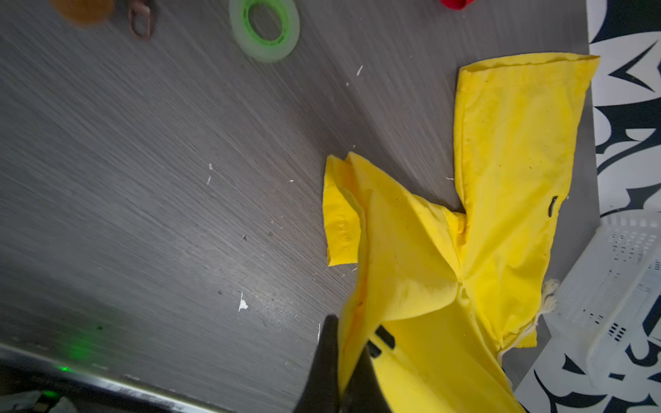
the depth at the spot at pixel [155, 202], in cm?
roughly 18.2 centimetres
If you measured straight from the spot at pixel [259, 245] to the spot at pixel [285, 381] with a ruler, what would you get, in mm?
roughly 174 millimetres
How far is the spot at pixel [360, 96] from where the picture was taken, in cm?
roughly 23.2 centimetres
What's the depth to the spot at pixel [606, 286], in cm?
roughly 50.9 centimetres
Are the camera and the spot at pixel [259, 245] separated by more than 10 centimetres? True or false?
true
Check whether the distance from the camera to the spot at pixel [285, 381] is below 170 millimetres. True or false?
false
